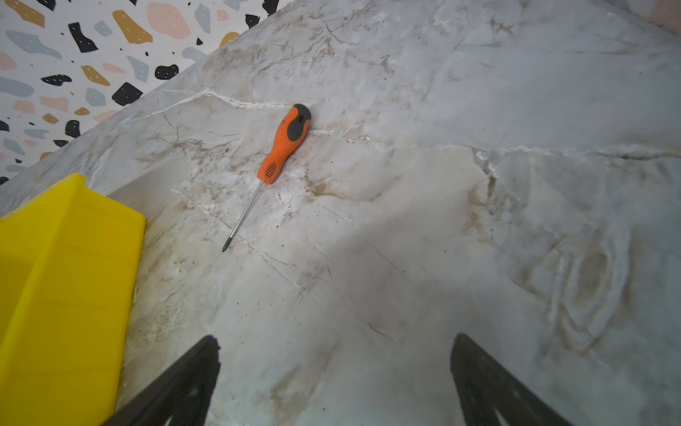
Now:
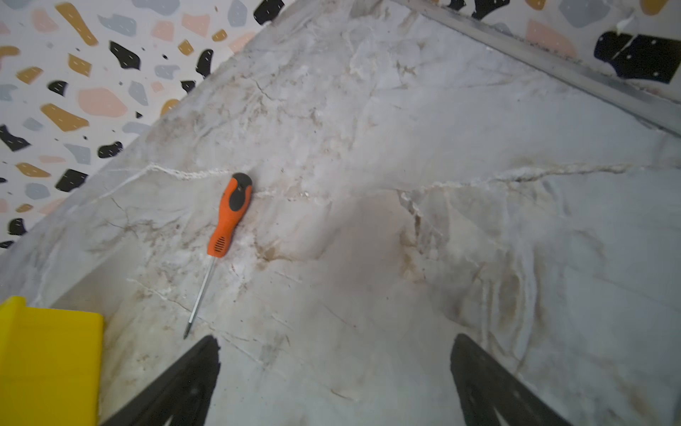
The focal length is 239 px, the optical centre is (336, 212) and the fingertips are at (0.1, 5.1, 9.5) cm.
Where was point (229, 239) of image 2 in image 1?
[280, 167]
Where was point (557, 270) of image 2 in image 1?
[659, 256]
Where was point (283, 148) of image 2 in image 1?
[348, 91]
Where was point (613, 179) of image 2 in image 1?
out of view
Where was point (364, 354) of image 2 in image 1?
[411, 299]
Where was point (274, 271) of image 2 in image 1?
[322, 205]
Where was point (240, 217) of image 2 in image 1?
[294, 149]
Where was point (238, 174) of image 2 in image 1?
[300, 105]
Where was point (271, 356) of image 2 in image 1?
[309, 283]
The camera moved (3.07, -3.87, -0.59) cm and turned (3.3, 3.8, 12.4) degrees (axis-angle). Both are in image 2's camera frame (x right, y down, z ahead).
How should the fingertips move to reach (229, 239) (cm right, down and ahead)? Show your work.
Match in image 1: (280, 167)
Lens distortion: small, but non-square pixels can throw off triangulation
Depth by eye ≈ 24.3 cm
Right of the camera = (x - centre x) * depth / focal length = (229 - 336) * 24.3 / 239 = -10.9 cm
Down from the camera = (y - centre y) * depth / focal length = (239 - 212) * 24.3 / 239 = 2.7 cm
Offset = (right, down, depth) - fingertips = (-10.9, 2.7, 24.3) - (0.1, 5.1, 9.5) = (-11.0, -2.4, 14.8) cm
Between the fingers? no
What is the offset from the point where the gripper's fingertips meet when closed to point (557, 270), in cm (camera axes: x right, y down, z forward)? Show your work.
Match in image 1: (659, 256)
Lens distortion: small
Corrected for the turn = (659, 256) rotated by (-3.3, -3.8, -12.4) degrees = (622, 202)
Shift in y = 202 - 270 = -68 px
Pixels from centre = 202 - 212 = -10 px
Depth = (focal length * move down - pixels from centre * move ahead) / shift = (239 * (-3.87) - (-10) * (-0.59)) / (-68) = (-924.93 - 5.9) / (-68) = -930.83 / (-68) = 13.7 cm
Right of the camera ≈ 12.8 cm
Down from the camera ≈ 3.1 cm
Offset = (right, down, depth) - fingertips = (12.8, 3.1, 13.7) - (0.1, 5.1, 9.5) = (12.7, -2.0, 4.2) cm
Between the fingers? no
